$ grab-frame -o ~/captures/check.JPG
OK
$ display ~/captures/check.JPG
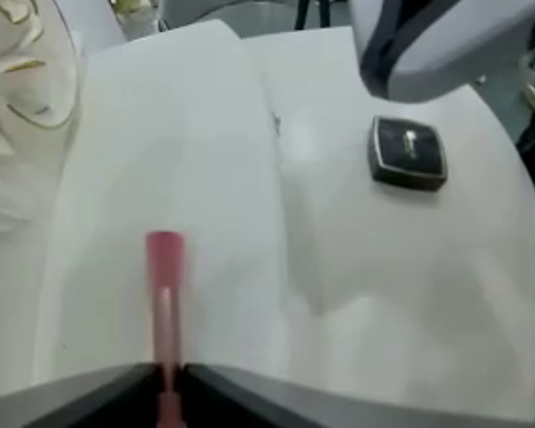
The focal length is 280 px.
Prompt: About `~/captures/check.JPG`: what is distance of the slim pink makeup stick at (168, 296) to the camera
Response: The camera is 0.115 metres from the slim pink makeup stick at (168, 296).

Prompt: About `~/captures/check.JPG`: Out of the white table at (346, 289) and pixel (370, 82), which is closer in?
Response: Going with pixel (370, 82).

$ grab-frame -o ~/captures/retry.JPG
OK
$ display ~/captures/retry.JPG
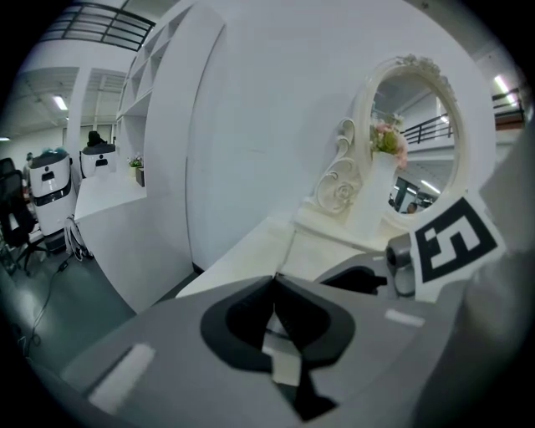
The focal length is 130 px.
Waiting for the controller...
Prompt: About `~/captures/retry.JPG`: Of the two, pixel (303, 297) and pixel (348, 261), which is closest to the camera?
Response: Pixel (303, 297) is nearer.

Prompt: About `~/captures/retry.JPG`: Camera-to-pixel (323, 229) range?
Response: I'd estimate 0.333 metres.

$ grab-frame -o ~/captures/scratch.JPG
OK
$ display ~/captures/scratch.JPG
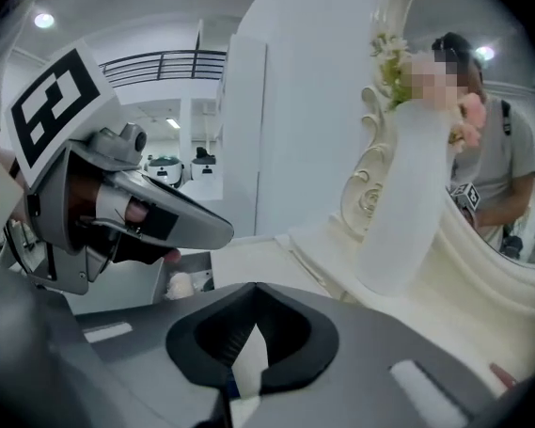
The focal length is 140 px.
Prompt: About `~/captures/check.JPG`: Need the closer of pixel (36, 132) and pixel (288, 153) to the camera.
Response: Pixel (36, 132) is closest.

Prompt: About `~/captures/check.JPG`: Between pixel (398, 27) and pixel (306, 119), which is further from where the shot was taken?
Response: Pixel (306, 119), it's more distant.

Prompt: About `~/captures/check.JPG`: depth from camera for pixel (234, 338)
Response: 0.121 metres from the camera.

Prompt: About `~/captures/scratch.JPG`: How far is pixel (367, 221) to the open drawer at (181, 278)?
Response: That's roughly 0.367 metres.

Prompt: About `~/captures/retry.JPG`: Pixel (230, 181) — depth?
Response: It's about 0.561 metres away.

